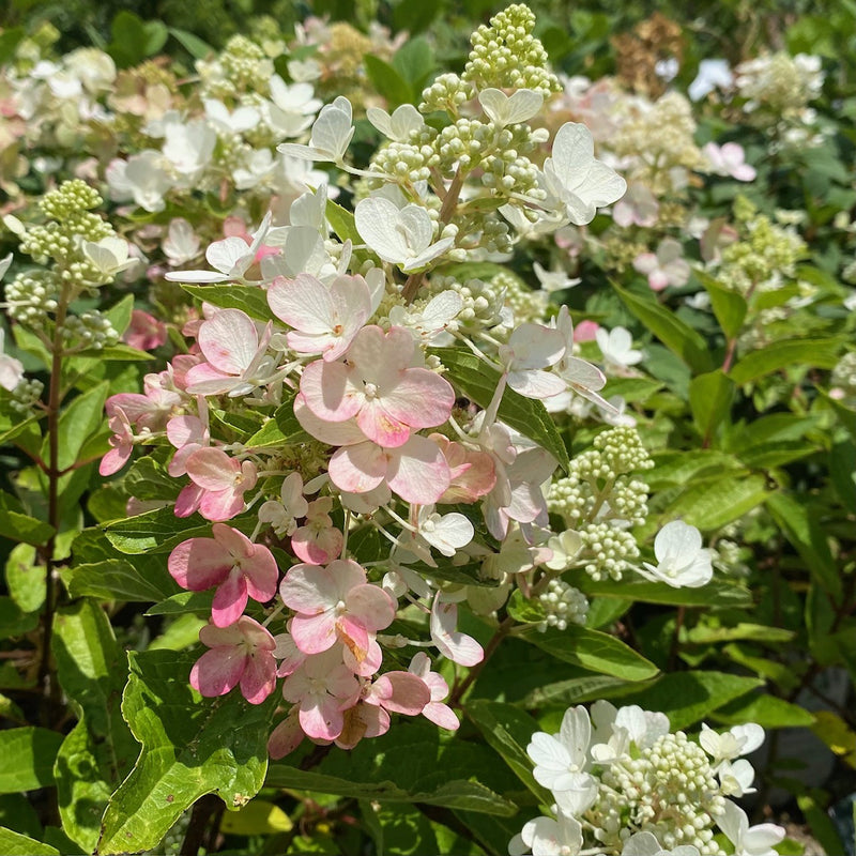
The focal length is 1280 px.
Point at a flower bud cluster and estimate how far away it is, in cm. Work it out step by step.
Pixel: (605, 501)
Edge pixels: (597, 579), (611, 428)
Span in the image = sqrt((611 - 597)^2 + (579 - 428)^2) = 152 px
Actual span: about 4.7 cm
Distance from the camera = focal length * actual span / span in the image = 1280 * 4.7 / 152 = 39.6 cm
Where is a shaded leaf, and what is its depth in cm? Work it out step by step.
Pixel: (592, 652)
Edge pixels: (523, 630), (658, 671)
Span in the image = sqrt((658 - 523)^2 + (671 - 630)^2) = 141 px
Actual span: about 4.5 cm
Distance from the camera = focal length * actual span / span in the image = 1280 * 4.5 / 141 = 40.9 cm
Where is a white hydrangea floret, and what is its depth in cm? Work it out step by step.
Pixel: (580, 176)
Edge pixels: (562, 125), (594, 217)
Span in the image = sqrt((594 - 562)^2 + (217 - 125)^2) = 97 px
Actual span: about 2.6 cm
Distance from the camera = focal length * actual span / span in the image = 1280 * 2.6 / 97 = 34.3 cm
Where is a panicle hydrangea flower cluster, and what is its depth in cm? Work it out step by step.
Pixel: (379, 408)
Edge pixels: (288, 750), (518, 6)
Span in the image = sqrt((518 - 288)^2 + (750 - 6)^2) = 779 px
Actual span: about 20.3 cm
Distance from the camera = focal length * actual span / span in the image = 1280 * 20.3 / 779 = 33.4 cm
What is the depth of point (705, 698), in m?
0.445
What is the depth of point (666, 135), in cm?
61.0
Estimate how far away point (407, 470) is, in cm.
31.6
